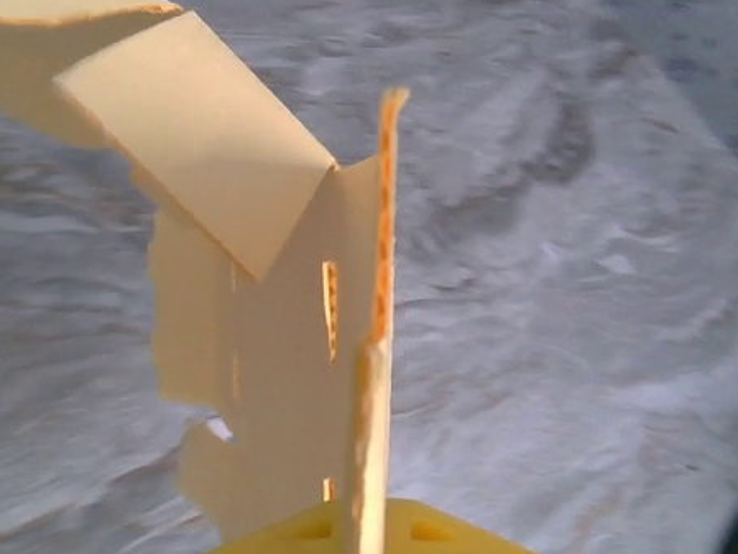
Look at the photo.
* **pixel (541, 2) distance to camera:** 65.1 centimetres
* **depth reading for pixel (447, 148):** 53.7 centimetres
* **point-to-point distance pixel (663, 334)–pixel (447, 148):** 24.1 centimetres
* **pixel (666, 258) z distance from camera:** 58.1 centimetres
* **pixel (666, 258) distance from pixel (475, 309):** 21.3 centimetres
